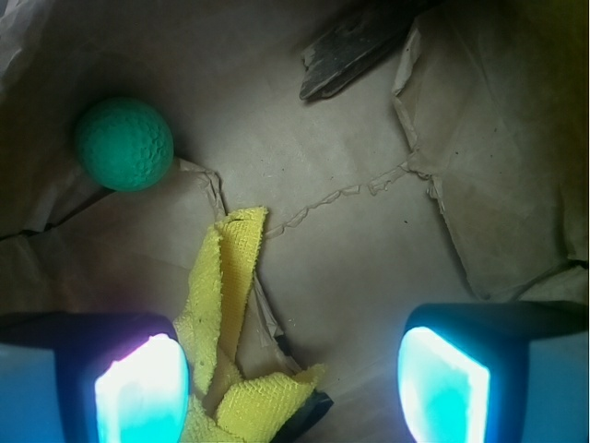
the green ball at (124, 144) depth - 11.5 centimetres
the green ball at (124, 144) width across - 3.7 centimetres
